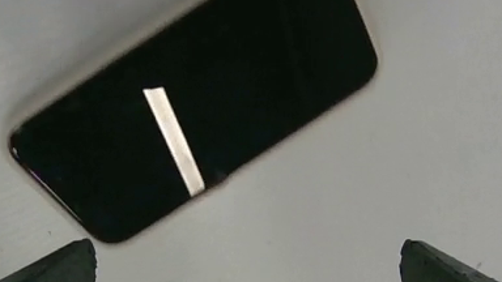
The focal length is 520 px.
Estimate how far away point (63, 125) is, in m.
0.201
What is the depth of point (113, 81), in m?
0.198
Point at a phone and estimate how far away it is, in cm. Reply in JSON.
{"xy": [273, 50], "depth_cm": 20.6}
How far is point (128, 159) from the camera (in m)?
0.213
